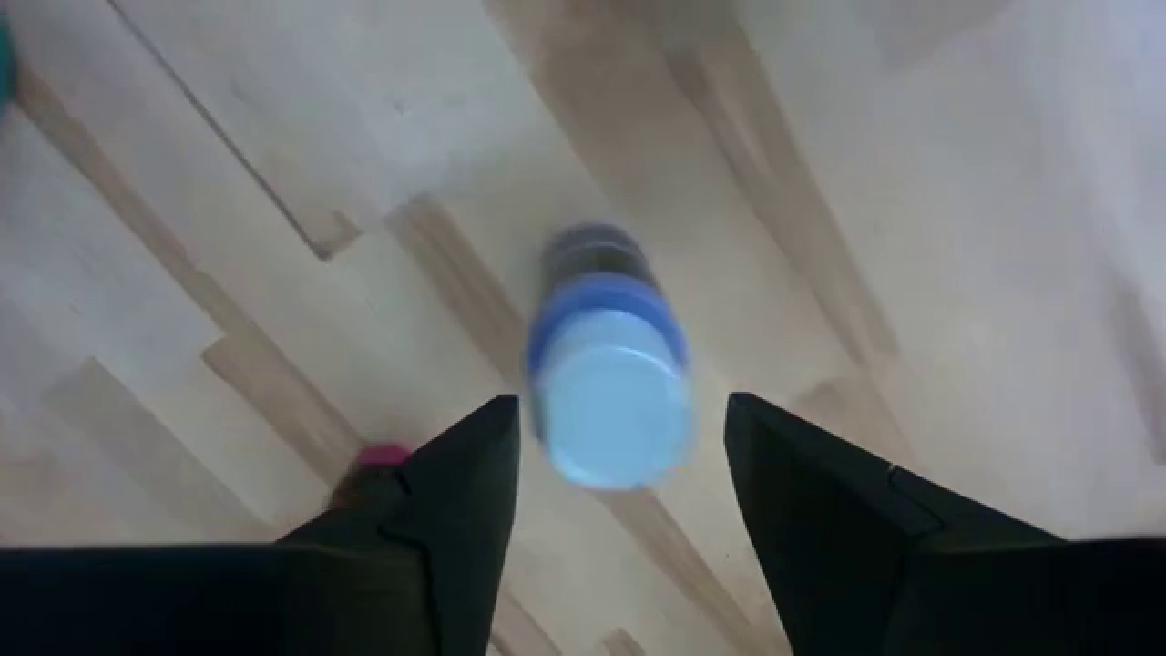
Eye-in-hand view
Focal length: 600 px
Prompt: Quick check: is the white cap at pixel x=613, y=403 less than 6cm wide? Yes or no?
Response: yes

Prompt: From the white cap at pixel x=613, y=403 to the bottle at pixel x=605, y=348: what is the 3D move in camera-relative left/right, up/down and forward/back? Answer in centimeters.
Response: left by 0.1 / up by 1.0 / back by 0.3

